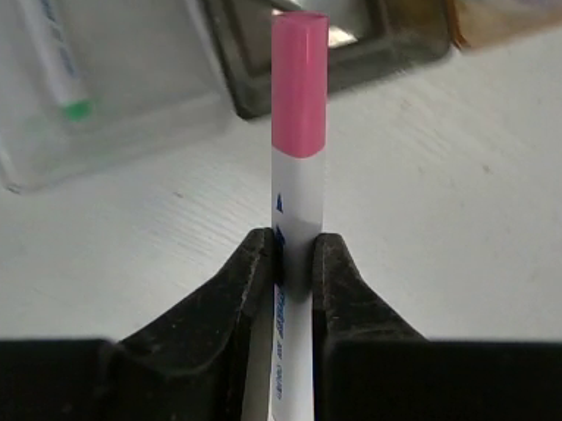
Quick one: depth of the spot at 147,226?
The camera is 274 mm from the spot at 147,226.
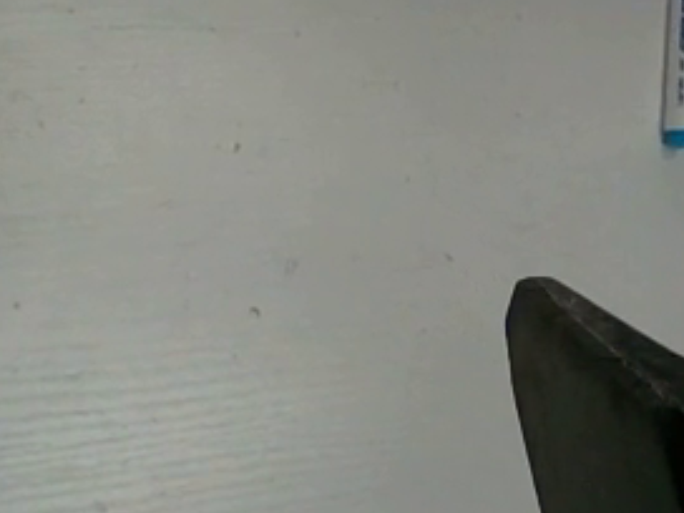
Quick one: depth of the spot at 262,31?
The camera is 332 mm from the spot at 262,31.
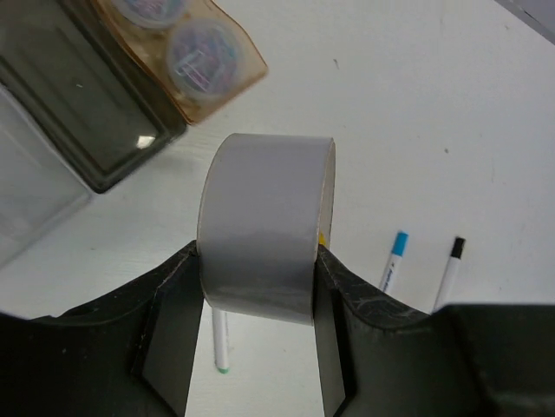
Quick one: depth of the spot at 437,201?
The camera is 464 mm from the spot at 437,201.
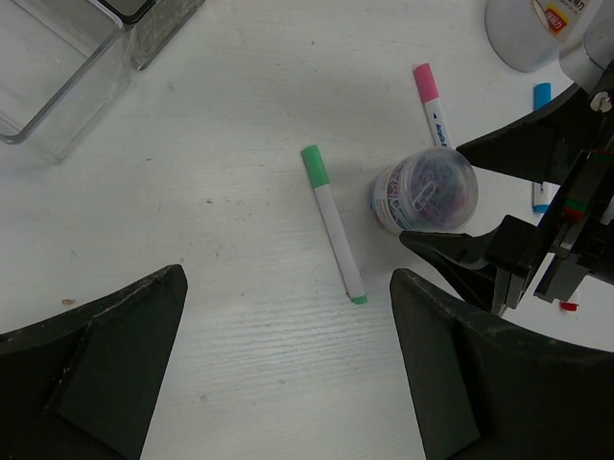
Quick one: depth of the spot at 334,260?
The camera is 284 mm from the spot at 334,260.
